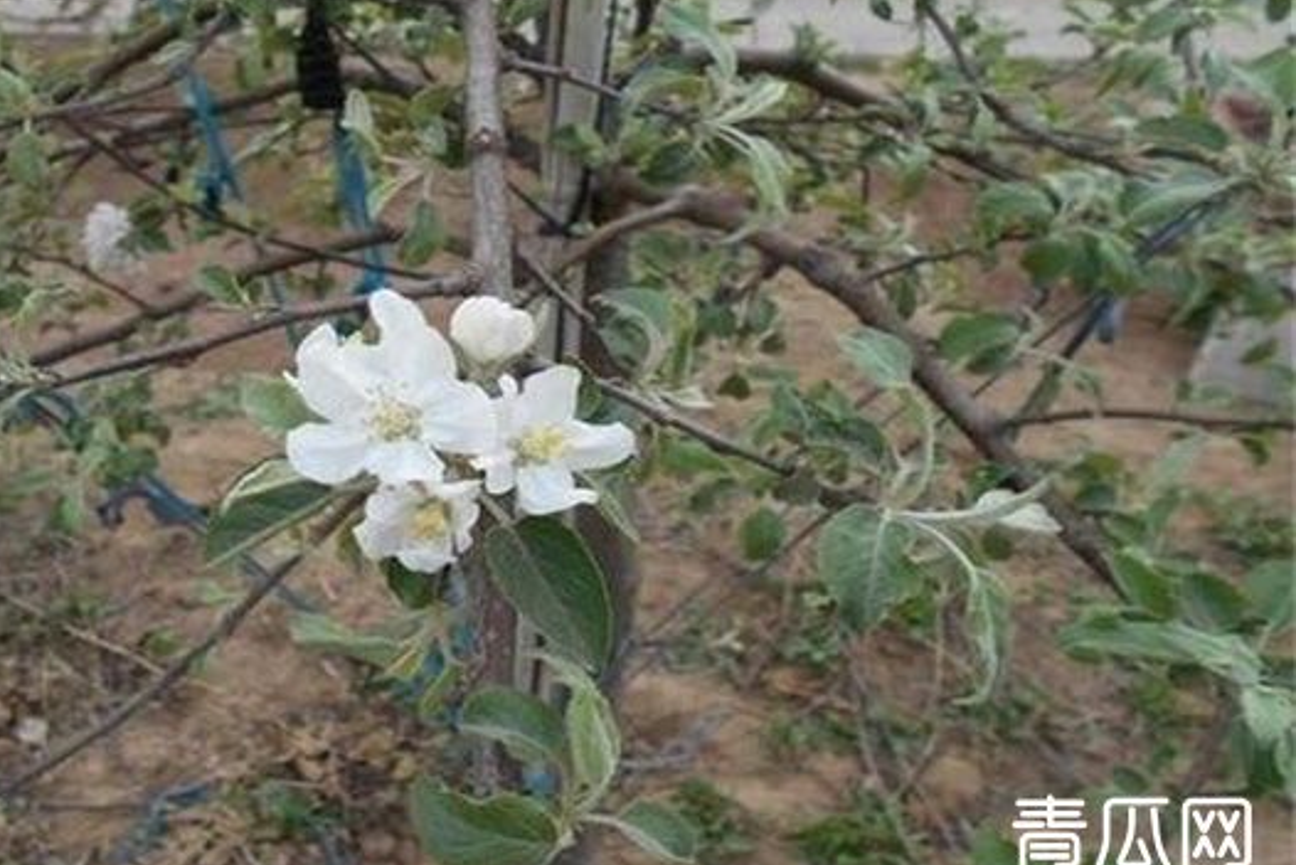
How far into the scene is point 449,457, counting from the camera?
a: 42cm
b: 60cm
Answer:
b
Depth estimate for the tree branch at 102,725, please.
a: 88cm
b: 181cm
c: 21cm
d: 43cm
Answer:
a
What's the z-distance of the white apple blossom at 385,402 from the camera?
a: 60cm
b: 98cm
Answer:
a
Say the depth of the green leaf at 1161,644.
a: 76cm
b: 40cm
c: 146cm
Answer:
a
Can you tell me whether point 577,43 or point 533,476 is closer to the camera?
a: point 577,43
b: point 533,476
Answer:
b
